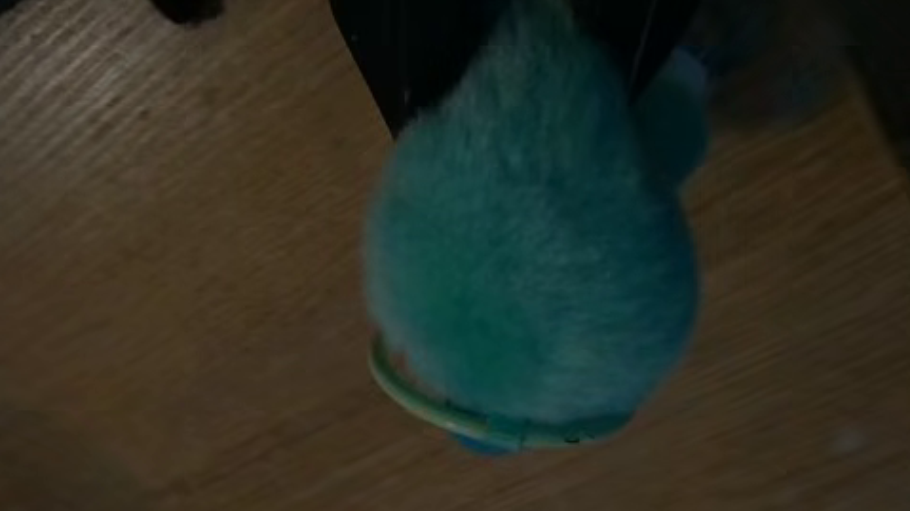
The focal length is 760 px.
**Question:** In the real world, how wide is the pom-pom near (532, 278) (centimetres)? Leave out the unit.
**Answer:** 4.0

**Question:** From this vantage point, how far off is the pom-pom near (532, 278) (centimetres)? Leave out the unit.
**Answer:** 7.8

